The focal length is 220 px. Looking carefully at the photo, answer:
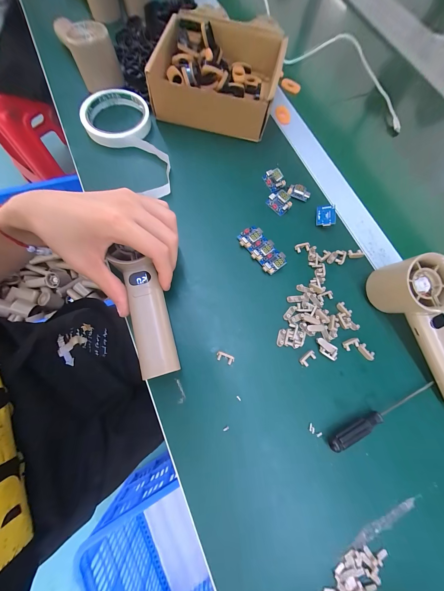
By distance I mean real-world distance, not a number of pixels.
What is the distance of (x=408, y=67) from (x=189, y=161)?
3.758ft

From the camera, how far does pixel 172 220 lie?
0.675 ft

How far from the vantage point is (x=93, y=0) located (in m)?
0.348

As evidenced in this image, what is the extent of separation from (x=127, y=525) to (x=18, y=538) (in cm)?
67.3

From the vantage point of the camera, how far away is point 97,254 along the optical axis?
0.188 m

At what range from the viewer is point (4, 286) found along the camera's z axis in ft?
2.557

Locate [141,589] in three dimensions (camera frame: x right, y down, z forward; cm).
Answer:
(-22.7, 82.8, 60.7)

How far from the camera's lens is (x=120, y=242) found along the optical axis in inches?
7.21

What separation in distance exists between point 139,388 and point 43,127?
129.3 centimetres

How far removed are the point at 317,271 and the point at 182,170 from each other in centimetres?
22.8

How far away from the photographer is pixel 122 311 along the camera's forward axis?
20.6cm

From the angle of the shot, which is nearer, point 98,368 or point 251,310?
point 251,310

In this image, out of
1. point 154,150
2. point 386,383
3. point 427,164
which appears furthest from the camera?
point 427,164

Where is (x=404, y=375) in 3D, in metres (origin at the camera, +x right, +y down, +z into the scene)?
(0.199, 0.088, 0.235)

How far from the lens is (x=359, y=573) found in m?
0.185

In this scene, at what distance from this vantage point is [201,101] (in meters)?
0.275

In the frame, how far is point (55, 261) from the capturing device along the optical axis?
82.3 cm

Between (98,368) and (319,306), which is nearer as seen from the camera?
(319,306)

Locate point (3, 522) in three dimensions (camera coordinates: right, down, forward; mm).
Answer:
(-202, 210, 199)

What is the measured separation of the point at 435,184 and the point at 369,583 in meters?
1.989

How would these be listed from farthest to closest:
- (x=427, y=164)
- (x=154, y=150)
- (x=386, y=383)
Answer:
(x=427, y=164), (x=154, y=150), (x=386, y=383)

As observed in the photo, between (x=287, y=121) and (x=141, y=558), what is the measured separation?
1173mm

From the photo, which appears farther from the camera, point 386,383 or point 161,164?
point 161,164
